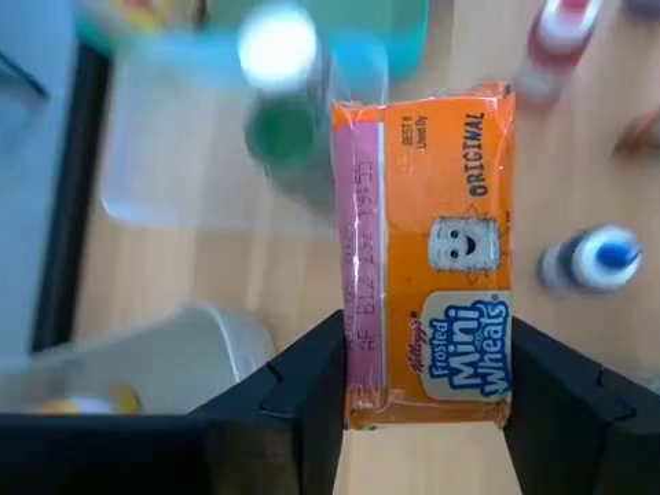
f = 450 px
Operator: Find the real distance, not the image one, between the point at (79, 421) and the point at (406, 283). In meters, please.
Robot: 0.061
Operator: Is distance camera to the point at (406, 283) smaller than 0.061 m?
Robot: nope
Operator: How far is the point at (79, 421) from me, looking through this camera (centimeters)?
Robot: 3.7
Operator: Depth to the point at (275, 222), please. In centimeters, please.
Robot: 35.4
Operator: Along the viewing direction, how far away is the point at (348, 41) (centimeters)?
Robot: 28.3
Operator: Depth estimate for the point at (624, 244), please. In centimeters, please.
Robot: 20.2
